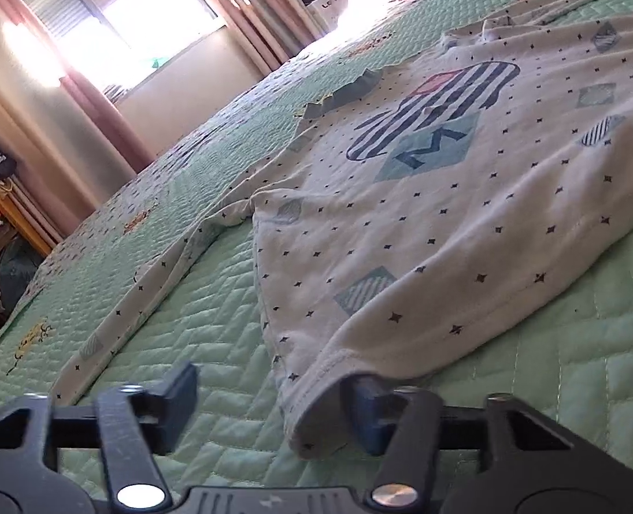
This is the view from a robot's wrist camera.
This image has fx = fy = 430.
Query: Camera distance of the spot at (618,200) in metres? Use a full sentence.
Result: The spot at (618,200) appears at a camera distance of 0.14 m.
Query: Order the spot at (325,13) and the spot at (420,29) by distance to the camera: which is closest? Use a full sentence.
Result: Depth-wise, of the spot at (325,13) and the spot at (420,29), the nearer is the spot at (420,29).
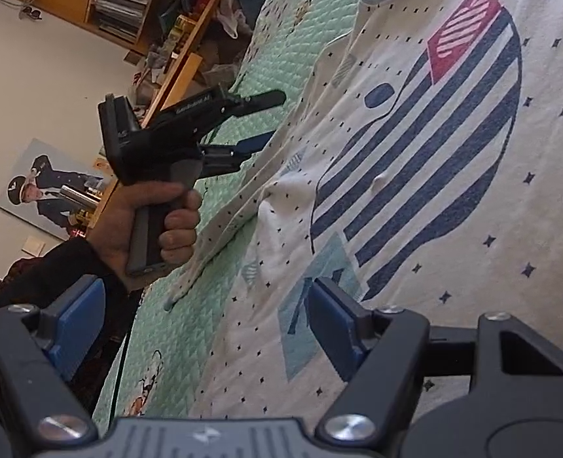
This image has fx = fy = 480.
Query: Camera distance of the spot at (444,341) in metres? Use a full sentence.
Result: The spot at (444,341) appears at a camera distance of 0.09 m.
Query: Order the spot at (228,213) and the spot at (151,38) by distance to the camera: which is closest? Use a full sentence.
Result: Depth-wise, of the spot at (228,213) and the spot at (151,38), the nearer is the spot at (228,213).
